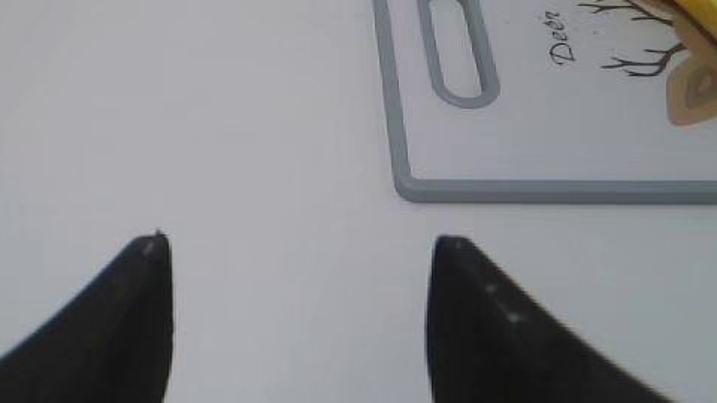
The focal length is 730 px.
Q: For alignment with the board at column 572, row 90, is a rightward move of the end effector required?
A: yep
Q: Suppose you drive the end effector forward by 20 cm. Would you still come up short of the board?
A: yep
